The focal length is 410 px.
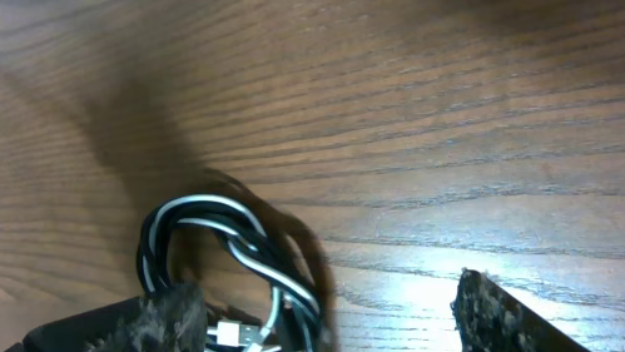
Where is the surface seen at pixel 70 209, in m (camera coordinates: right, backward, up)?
(-0.179, -0.304, -0.025)

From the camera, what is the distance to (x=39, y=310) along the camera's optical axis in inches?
13.98

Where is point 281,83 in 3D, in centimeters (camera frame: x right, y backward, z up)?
(-1.5, -20.1, 4.6)

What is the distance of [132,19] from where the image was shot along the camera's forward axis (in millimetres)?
238

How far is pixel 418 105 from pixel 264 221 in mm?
103

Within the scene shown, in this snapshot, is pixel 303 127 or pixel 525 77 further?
pixel 303 127

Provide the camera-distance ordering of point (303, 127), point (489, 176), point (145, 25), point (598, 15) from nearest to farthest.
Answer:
point (598, 15), point (489, 176), point (303, 127), point (145, 25)

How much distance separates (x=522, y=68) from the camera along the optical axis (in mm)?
152

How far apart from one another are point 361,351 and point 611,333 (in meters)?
0.111

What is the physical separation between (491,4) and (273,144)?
0.382ft

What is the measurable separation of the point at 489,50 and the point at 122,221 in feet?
0.809

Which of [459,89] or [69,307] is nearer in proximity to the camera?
[459,89]

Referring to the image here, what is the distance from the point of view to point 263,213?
22.2 cm

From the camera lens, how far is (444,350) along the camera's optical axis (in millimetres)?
189

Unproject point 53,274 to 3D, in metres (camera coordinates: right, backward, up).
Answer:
(-0.211, -0.334, -0.080)

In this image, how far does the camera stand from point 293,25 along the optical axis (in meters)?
0.191

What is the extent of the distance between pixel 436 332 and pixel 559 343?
0.449ft

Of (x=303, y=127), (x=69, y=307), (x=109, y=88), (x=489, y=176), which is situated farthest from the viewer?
(x=69, y=307)

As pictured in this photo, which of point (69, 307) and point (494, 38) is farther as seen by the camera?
point (69, 307)

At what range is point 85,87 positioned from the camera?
269 millimetres

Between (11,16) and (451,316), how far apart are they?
347mm

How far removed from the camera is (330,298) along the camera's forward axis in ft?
0.699

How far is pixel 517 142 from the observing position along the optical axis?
0.517 feet
